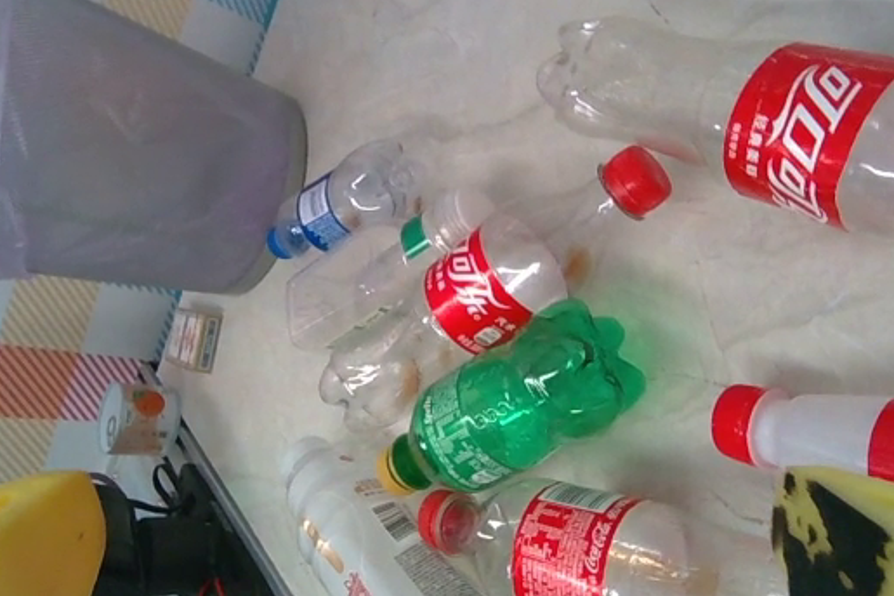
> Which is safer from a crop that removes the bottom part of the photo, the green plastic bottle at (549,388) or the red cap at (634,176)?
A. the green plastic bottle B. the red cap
B. the red cap
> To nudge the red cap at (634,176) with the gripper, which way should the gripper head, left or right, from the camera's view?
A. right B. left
A. right
